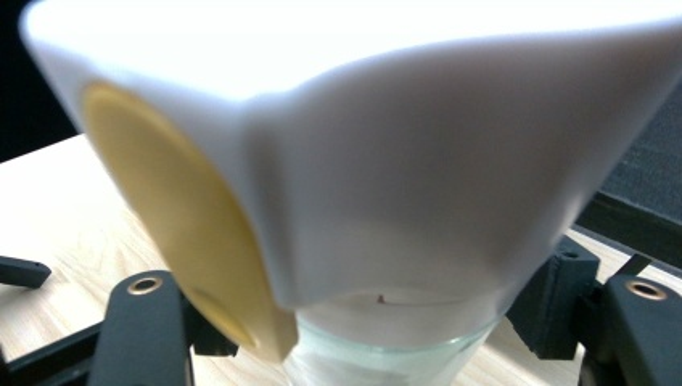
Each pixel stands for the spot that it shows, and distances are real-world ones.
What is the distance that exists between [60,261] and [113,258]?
47mm

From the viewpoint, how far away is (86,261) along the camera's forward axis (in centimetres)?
33.8

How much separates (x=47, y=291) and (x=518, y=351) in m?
0.406

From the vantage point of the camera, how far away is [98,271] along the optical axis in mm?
331

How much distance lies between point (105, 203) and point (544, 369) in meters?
0.462

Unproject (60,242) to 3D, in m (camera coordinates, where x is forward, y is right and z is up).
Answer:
(0.353, -0.285, -0.050)

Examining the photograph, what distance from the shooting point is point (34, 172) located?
0.427 m

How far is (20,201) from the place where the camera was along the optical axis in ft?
1.278

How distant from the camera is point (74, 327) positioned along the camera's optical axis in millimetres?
288

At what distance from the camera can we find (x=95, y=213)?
38.6 centimetres

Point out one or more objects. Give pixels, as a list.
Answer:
- glass (386, 351)
- white lid (419, 145)

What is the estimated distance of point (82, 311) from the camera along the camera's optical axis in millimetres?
300

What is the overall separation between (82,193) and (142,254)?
0.134 m

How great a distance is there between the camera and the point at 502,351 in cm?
27.3

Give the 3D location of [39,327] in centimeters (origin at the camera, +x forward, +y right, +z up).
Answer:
(28.7, -24.9, -11.1)
